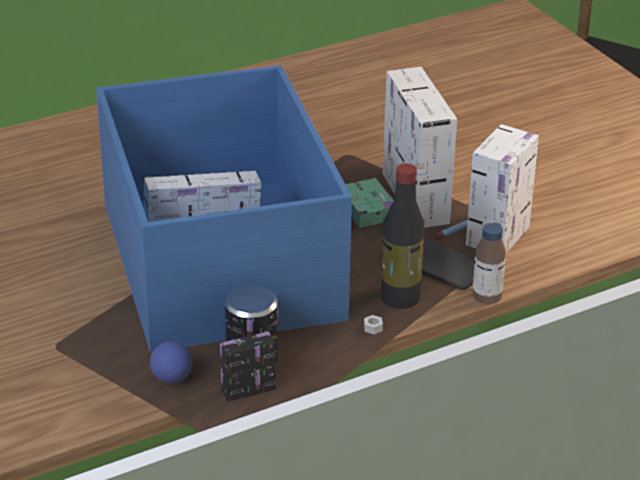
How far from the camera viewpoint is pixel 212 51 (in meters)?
4.839

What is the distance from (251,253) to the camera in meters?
2.353

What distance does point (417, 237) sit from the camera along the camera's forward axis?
2429mm

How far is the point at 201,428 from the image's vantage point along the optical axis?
7.438 feet

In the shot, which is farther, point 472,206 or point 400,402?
point 472,206

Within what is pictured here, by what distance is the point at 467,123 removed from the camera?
9.675 feet

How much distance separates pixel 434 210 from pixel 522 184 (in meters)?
0.157

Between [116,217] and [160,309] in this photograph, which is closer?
[160,309]

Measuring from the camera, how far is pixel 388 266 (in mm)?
2461

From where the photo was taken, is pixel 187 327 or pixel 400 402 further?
pixel 187 327

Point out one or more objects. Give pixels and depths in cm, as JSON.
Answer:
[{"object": "nut", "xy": [373, 324], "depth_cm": 246.1}]

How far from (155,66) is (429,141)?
90.51 inches

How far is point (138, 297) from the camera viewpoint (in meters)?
2.446

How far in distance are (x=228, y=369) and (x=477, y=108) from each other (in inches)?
36.29

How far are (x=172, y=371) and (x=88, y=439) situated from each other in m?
0.152

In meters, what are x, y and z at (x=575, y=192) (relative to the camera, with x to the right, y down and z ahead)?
(0.427, -0.079, 2.768)

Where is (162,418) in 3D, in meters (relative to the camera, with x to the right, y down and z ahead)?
(-0.218, 0.247, 2.288)

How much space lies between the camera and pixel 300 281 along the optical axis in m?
2.405
